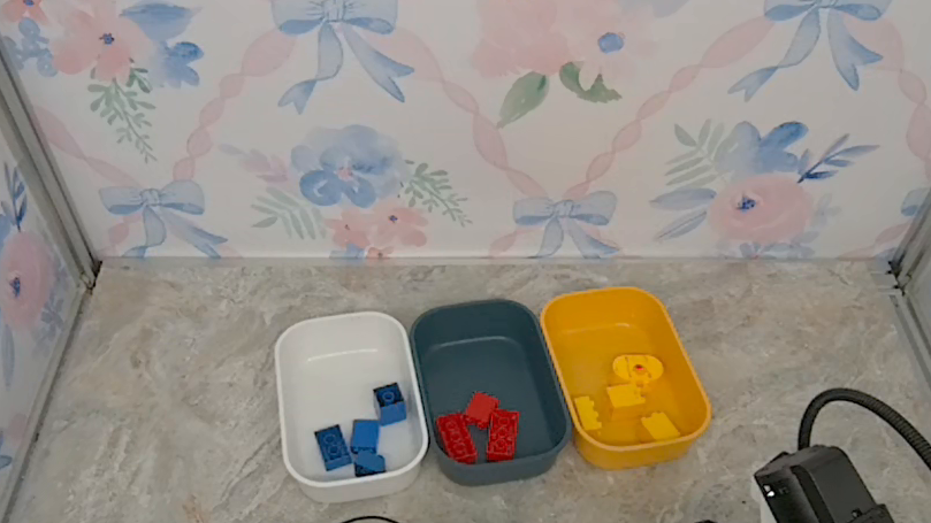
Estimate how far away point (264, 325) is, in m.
1.163
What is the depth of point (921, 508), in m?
0.991
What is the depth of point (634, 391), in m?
1.052
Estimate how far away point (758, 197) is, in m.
1.186
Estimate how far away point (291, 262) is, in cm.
123.9
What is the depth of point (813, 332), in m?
1.163
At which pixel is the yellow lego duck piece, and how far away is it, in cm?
(633, 374), 107.0 cm
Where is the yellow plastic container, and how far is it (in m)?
(632, 391), 1.052 m
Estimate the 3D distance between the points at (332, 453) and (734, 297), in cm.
60.5
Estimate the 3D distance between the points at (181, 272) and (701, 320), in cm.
72.9
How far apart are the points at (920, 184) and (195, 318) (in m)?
1.000
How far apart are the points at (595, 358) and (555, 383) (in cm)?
9.2
